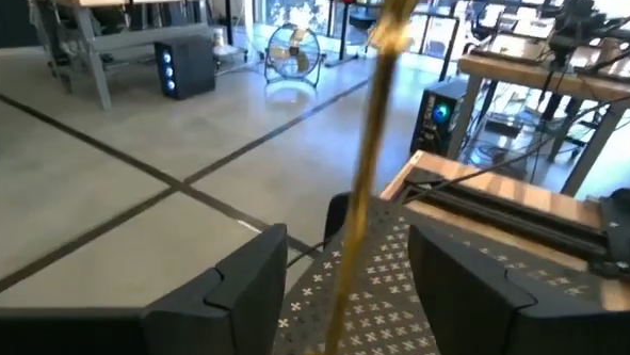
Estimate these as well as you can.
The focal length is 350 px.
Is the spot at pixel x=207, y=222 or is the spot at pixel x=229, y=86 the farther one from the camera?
spot at pixel x=229, y=86
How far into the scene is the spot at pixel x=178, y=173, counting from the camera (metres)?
2.22
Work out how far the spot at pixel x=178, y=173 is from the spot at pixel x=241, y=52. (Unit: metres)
2.57
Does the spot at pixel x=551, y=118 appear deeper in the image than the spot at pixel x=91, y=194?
yes
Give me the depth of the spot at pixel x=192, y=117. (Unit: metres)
2.98
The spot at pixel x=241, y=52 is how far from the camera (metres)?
4.29
